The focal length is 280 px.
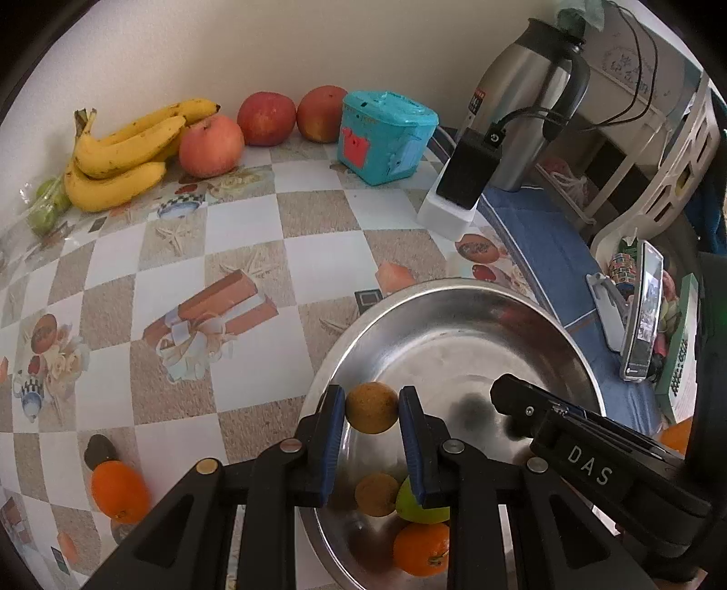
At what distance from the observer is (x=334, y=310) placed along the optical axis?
19.2 cm

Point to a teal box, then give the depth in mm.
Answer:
(383,135), 213 mm

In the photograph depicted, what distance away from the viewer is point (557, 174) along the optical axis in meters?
0.387

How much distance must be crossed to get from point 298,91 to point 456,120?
11.28 inches

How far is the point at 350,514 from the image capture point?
127 millimetres

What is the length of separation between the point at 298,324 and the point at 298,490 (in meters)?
0.129

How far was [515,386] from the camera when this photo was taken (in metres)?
0.143

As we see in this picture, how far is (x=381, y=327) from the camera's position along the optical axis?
16.3cm

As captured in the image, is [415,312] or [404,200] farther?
[404,200]

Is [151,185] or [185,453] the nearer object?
[185,453]

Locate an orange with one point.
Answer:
[118, 489]

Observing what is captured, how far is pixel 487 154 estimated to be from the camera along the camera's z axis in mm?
179

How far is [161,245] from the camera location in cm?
18.5

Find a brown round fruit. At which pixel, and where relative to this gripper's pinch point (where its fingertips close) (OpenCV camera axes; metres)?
[377,495], offset (0.005, 0.056, -0.007)

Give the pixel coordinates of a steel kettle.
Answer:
[522, 104]

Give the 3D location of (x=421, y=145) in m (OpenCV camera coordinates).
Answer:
(0.054, -0.177, 0.239)

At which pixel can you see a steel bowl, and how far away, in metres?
(455,298), 0.185 metres

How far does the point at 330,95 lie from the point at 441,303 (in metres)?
0.280

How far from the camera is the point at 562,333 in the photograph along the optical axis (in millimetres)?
185

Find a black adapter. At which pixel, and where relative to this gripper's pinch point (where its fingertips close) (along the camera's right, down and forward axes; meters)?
(463, 185), offset (0.083, -0.151, 0.082)

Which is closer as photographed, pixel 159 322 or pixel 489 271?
pixel 159 322

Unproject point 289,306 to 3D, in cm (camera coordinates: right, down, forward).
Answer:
(-5.4, -0.9, 18.6)

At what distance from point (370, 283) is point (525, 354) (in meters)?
0.139
